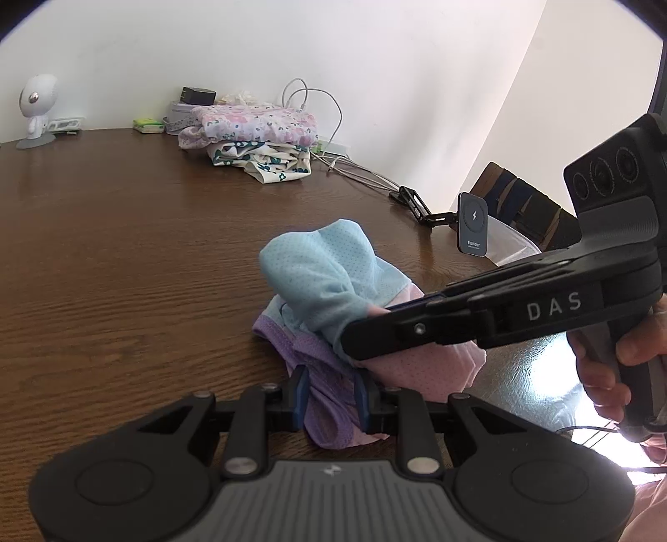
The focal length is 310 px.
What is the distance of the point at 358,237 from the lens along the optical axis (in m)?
0.200

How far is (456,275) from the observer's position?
0.394 m

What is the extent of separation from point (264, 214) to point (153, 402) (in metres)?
0.243

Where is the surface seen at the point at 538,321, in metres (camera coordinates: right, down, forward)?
(0.069, 0.007, 0.088)

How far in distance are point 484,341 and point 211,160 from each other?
0.457 meters

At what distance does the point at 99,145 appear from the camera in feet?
1.133

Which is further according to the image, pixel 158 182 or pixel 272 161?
pixel 272 161

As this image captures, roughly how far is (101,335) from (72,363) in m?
0.027

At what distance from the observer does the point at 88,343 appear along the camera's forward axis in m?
0.134

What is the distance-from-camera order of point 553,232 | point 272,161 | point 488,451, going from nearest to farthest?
1. point 488,451
2. point 272,161
3. point 553,232

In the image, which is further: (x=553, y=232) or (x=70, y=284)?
(x=553, y=232)

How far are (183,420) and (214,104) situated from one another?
2.143 ft

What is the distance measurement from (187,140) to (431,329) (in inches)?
17.87

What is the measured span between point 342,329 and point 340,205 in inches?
12.73

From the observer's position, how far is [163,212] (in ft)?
0.857

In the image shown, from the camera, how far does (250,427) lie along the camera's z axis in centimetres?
7.6

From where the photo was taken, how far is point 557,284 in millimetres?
83

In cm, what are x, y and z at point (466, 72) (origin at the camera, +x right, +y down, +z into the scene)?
(47.7, -81.9, 80.5)

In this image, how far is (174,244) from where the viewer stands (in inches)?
9.08

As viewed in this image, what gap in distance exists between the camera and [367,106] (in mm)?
749

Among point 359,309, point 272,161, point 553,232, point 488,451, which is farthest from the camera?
point 553,232

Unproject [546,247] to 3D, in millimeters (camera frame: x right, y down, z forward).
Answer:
(629, -161, 749)

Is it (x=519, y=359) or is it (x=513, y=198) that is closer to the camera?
(x=519, y=359)
